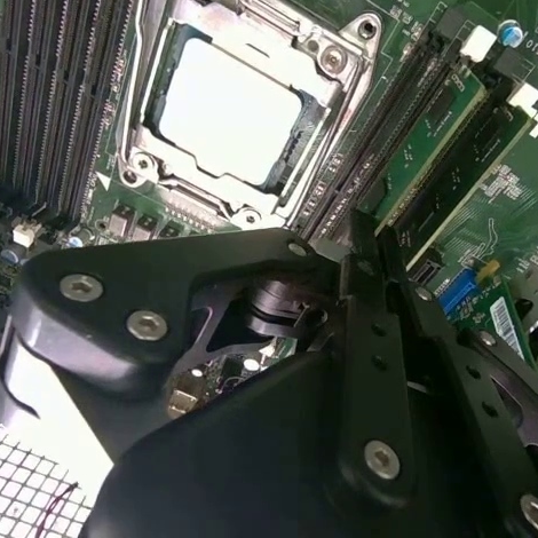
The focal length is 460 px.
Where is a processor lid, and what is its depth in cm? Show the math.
Pixel: (226, 109)
Opposite edges: (169, 84), (282, 150)
Size in the image = sqrt((282 - 169)**2 + (150 - 84)**2) = 131 px
Actual size ~ 4.4 cm
Depth = focal length * actual size / size in the image = 460 * 4.4 / 131 = 15.5 cm
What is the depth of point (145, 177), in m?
0.18
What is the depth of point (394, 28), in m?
0.14
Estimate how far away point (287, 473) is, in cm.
6.4
